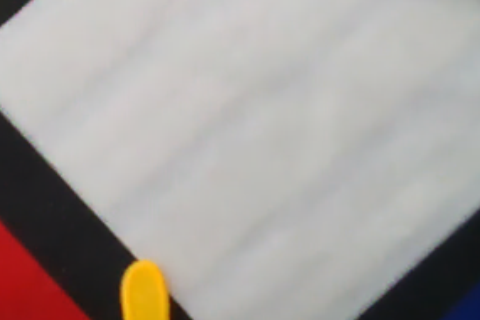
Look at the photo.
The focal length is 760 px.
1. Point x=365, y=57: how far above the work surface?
around 0.0 centimeters
